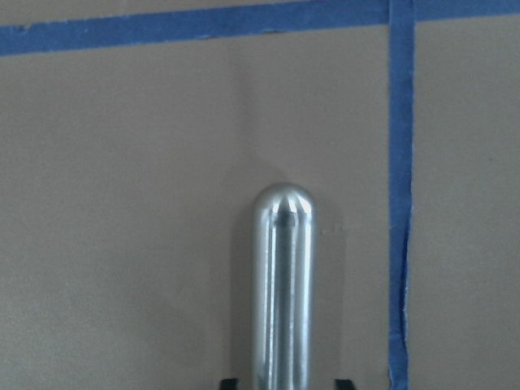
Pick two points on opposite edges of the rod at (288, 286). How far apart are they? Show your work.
Actual span ≈ 2.4 cm
Opposite edges: (253, 286), (312, 287)
Span in pixels = √((312 - 253)² + (287 - 286)²) = 59 px
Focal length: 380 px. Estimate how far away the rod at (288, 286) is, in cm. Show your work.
Distance from the camera = focal length · actual span / span in pixels = 380 · 2.4 / 59 = 15.5 cm
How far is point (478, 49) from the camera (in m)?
0.144
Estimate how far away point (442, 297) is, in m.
0.167
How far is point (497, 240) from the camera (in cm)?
16.3
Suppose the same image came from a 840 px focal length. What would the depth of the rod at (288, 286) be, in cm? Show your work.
Distance from the camera = focal length · actual span / span in pixels = 840 · 2.4 / 59 = 34.2 cm
